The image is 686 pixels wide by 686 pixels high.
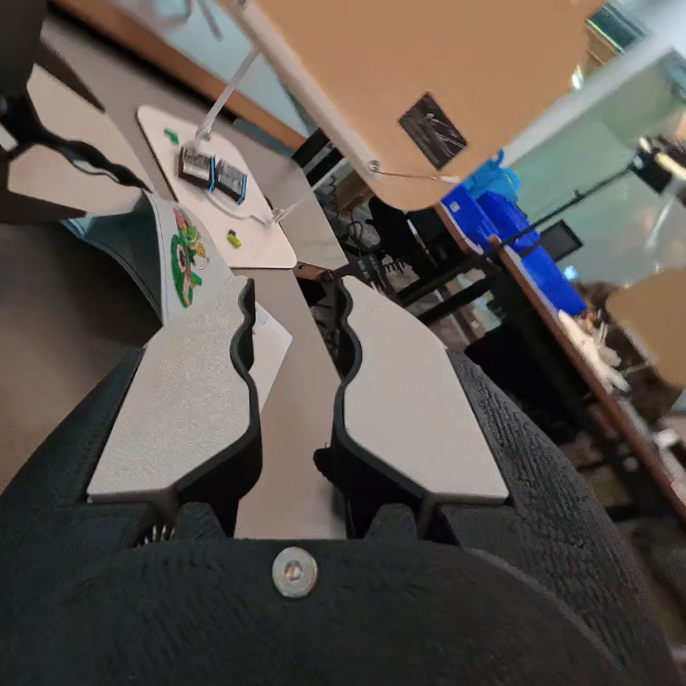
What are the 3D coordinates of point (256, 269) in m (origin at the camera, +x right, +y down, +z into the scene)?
(-0.103, -0.088, 0.430)

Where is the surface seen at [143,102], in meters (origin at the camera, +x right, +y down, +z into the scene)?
(-0.239, -0.289, 0.406)

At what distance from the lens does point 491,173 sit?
1890 mm

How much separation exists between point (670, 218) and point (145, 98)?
12.551ft

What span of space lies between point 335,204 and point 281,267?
2462 millimetres

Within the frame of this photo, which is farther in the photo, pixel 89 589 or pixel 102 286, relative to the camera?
pixel 102 286

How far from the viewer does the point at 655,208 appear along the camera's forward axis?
312.8cm

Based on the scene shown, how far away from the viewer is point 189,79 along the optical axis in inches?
18.69

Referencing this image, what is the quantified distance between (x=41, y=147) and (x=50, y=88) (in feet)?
0.096

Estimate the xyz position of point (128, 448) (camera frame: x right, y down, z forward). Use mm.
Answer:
(-39, 19, 68)

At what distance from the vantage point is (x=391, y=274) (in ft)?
7.708

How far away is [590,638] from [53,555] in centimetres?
7.1

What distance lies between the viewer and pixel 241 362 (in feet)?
0.299

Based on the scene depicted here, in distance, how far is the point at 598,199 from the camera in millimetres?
3276

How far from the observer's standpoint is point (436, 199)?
0.416 meters

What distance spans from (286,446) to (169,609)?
300 millimetres

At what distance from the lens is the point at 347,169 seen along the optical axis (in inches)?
132.50

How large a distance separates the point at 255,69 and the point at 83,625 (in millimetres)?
807

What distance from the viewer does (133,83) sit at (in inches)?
16.06

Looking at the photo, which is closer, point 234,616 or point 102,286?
point 234,616
